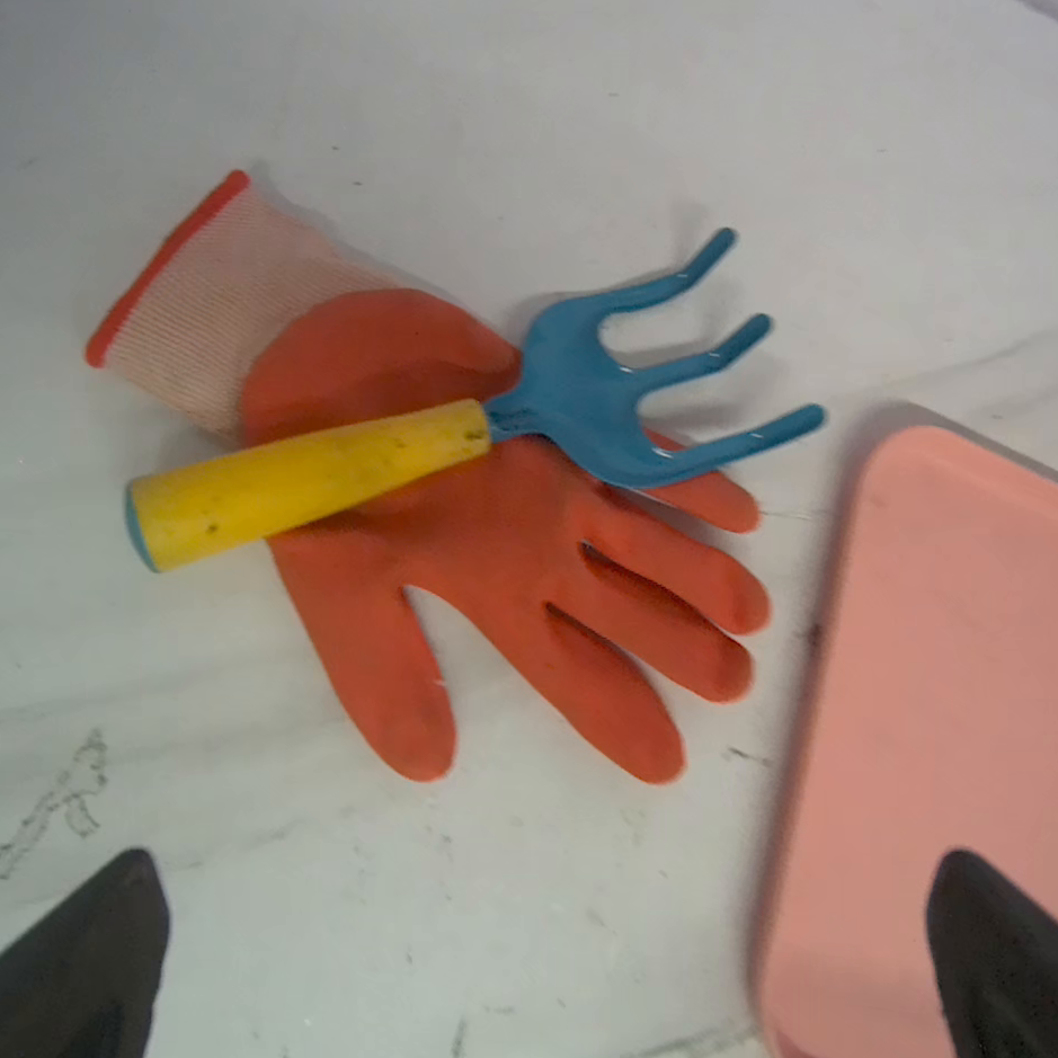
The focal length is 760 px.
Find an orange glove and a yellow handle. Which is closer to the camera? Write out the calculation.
Orange glove: pixel (541, 550), depth ≈ 23.6 cm
Yellow handle: pixel (203, 508), depth ≈ 20.0 cm
Compare the depths: 20.0 < 23.6
Closer: yellow handle
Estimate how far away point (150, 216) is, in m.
0.238
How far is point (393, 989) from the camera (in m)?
0.221
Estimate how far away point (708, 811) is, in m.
0.254
